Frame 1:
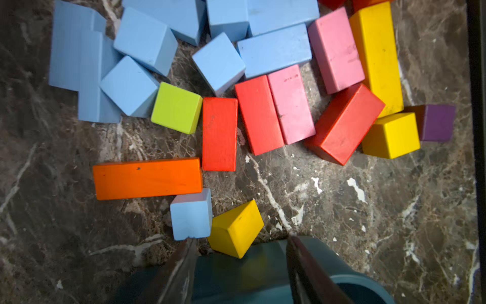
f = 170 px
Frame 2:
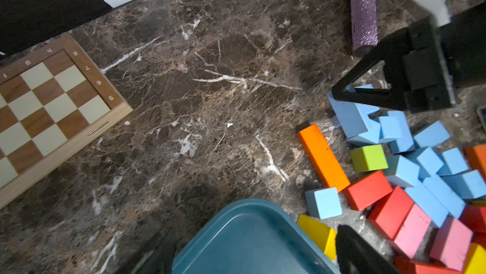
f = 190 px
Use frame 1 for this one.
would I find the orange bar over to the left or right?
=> Left
